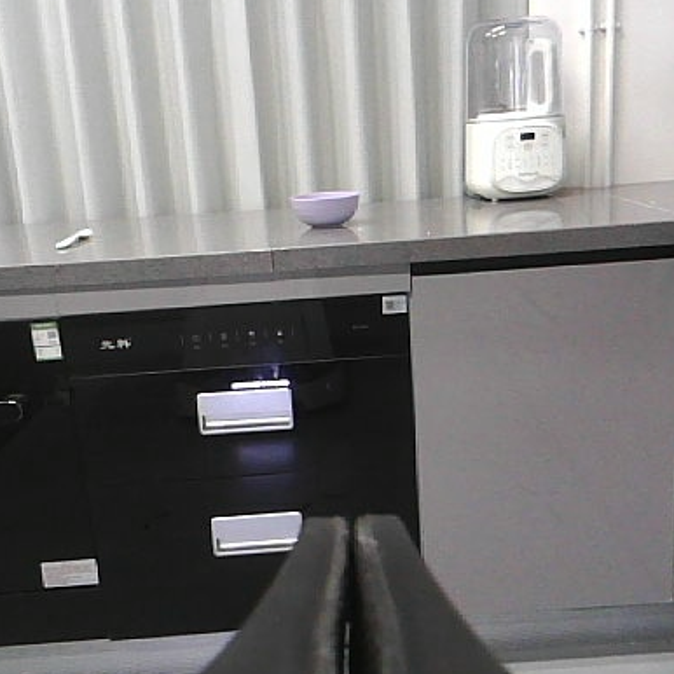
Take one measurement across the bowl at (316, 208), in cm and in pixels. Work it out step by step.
True size: about 11.8 cm
Edge pixels: (292, 208), (357, 208)
Size in pixels = 357 - 292 = 65 px
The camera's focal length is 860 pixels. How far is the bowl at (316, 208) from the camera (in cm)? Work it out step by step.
Depth = focal length * true size / size in pixels = 860 * 11.8 / 65 = 156.1 cm
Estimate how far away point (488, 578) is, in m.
1.610
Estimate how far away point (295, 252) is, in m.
1.407
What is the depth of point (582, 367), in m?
1.484
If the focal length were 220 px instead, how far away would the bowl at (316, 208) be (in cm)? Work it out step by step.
Depth = focal length * true size / size in pixels = 220 * 11.8 / 65 = 39.9 cm
